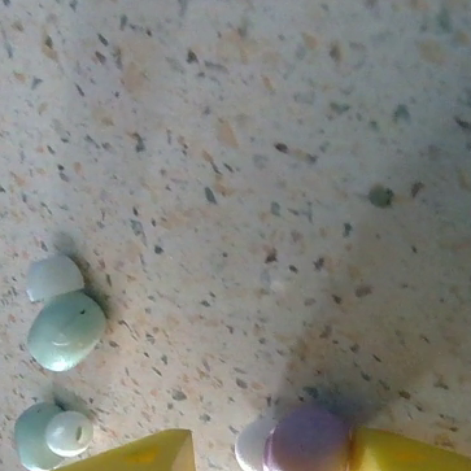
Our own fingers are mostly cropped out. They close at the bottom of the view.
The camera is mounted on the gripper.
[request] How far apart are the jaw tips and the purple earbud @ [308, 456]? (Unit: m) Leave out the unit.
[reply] 0.007
